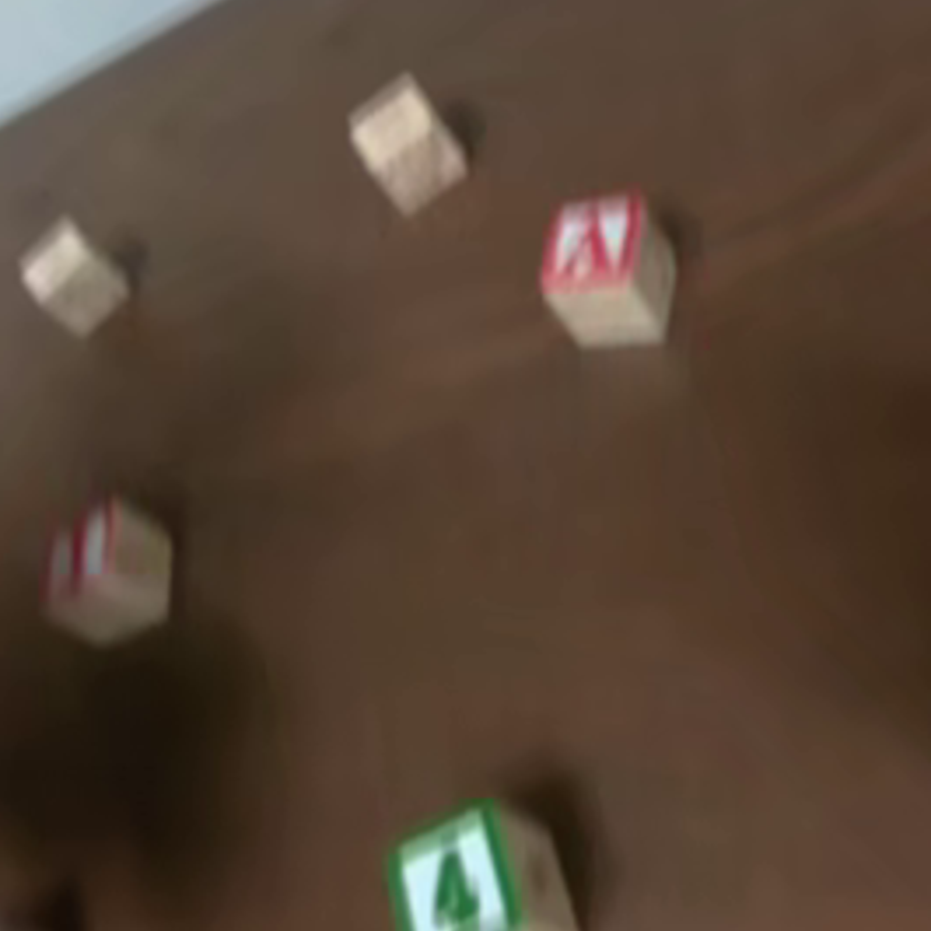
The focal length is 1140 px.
Does the block @ [607, 260] have a width larger than 3.9 inches?
[a] Yes
[b] No
b
Tell me the distance from the camera to the block @ [607, 260].
[a] 7.2 inches
[b] 13.3 inches
b
